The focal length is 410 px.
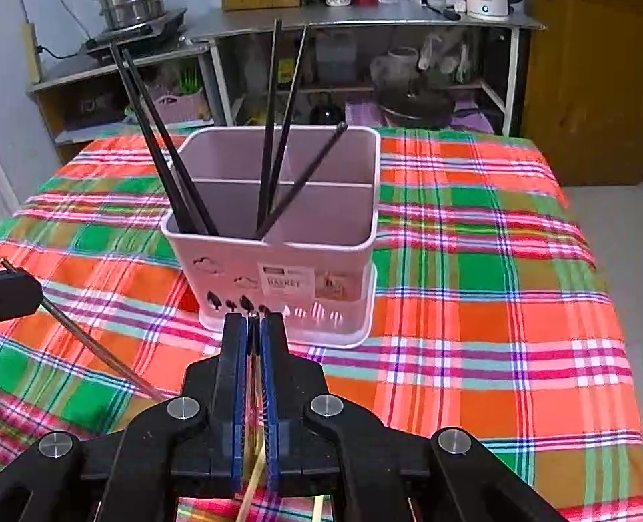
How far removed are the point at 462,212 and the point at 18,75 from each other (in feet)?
4.954

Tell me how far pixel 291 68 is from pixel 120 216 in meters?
1.245

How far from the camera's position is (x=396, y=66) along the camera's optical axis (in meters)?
1.447

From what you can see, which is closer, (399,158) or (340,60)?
(399,158)

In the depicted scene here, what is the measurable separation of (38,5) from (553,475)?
186.1cm

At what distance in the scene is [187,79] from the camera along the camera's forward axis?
124.1cm

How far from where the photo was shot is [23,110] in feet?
3.709

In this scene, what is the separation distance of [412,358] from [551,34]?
1.428 metres

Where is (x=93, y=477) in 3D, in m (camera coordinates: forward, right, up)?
(0.060, -0.040, -0.042)

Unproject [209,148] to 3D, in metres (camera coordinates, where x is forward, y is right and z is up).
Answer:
(0.313, -0.089, 0.091)

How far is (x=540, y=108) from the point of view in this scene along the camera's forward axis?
1.343 meters

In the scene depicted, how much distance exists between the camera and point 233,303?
31.9cm

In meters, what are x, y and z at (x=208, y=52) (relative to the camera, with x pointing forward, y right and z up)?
(1.141, -0.339, 0.657)

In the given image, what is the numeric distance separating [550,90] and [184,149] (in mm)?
1509

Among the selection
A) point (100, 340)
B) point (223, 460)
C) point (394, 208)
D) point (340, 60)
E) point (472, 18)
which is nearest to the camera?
point (223, 460)

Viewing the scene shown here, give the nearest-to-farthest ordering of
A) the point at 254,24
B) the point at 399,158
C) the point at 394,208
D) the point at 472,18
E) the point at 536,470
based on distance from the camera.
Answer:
the point at 536,470
the point at 394,208
the point at 399,158
the point at 472,18
the point at 254,24

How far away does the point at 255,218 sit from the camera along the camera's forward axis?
0.980 ft

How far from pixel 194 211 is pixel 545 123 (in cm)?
155.5

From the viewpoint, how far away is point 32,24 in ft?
3.407

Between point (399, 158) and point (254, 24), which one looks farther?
point (254, 24)

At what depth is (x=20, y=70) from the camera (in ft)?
3.509

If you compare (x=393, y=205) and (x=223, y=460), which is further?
(x=393, y=205)

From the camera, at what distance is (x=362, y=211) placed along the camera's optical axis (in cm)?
28.1
